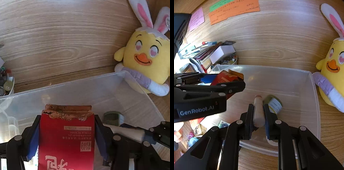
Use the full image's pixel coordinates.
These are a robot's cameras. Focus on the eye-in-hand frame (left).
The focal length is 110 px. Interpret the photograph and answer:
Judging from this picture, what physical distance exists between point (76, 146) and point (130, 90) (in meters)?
0.174

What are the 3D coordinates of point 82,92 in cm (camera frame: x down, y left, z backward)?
(1.3, 0.4, -19.3)

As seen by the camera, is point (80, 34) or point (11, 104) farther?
point (80, 34)

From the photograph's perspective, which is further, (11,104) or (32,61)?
(32,61)

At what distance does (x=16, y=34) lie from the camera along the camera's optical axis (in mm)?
157

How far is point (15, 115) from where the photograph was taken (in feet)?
0.514

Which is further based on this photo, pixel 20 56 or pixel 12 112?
pixel 20 56

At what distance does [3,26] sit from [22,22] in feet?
0.123

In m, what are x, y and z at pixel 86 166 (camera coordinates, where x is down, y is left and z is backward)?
(0.078, -0.005, -0.080)

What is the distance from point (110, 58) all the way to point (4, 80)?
0.977 feet

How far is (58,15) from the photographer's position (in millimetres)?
173

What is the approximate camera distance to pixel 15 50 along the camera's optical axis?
0.176 meters

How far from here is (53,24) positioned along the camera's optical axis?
0.182m

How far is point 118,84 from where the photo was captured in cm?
23.5

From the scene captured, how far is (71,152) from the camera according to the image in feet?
0.273

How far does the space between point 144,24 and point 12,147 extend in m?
0.358

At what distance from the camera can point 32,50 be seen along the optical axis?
19.9cm

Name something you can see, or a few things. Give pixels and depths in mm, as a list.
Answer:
- red tea packet (66,151): 83 mm
